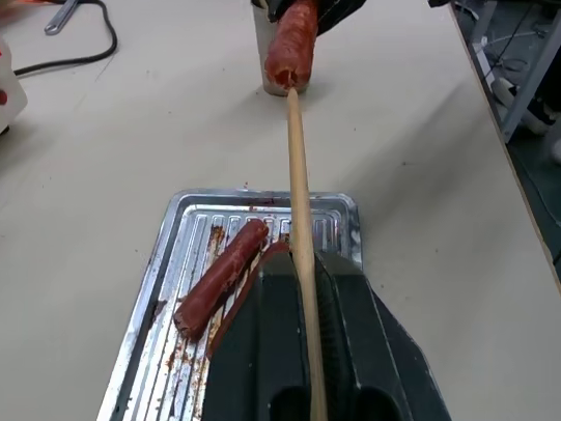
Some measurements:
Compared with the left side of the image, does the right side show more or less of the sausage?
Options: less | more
less
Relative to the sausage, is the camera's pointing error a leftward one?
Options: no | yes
no
